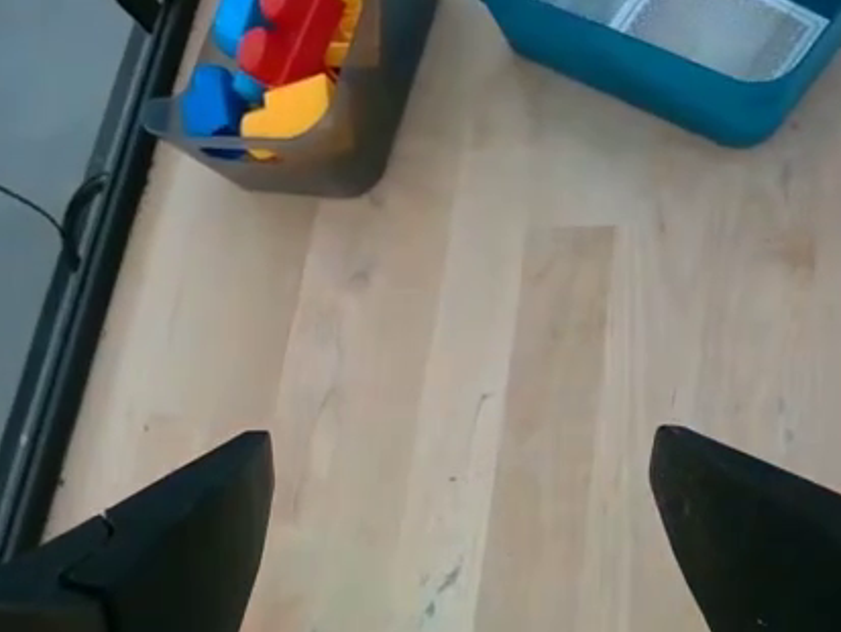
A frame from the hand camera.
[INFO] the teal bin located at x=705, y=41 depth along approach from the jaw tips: 26.5 cm
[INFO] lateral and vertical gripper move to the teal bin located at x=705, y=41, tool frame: right 14.5 cm, up 8.2 cm
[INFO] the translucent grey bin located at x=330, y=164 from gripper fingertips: 30.5 cm
